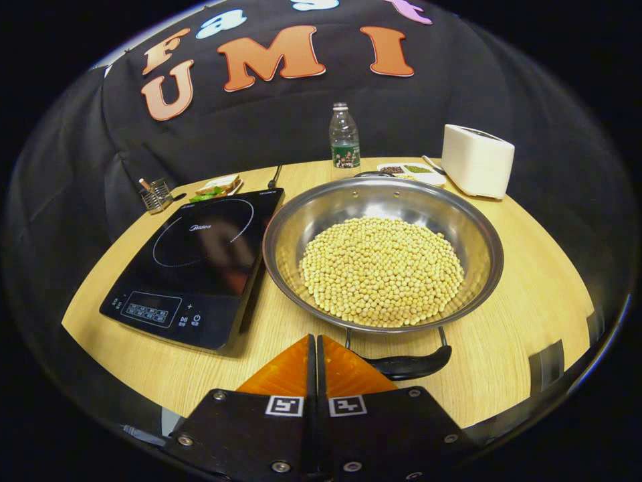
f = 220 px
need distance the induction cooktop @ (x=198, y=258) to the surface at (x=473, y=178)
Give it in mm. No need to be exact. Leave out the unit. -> 558
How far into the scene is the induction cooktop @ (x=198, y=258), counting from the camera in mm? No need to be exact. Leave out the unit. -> 256
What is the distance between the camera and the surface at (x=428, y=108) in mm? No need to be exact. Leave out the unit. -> 604
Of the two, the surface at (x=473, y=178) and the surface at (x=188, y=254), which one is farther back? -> surface at (x=473, y=178)
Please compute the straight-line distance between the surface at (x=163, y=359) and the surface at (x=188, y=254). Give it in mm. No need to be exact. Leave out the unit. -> 172
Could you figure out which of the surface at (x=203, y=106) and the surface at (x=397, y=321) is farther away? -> surface at (x=203, y=106)
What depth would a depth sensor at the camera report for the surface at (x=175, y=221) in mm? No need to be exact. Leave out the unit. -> 359
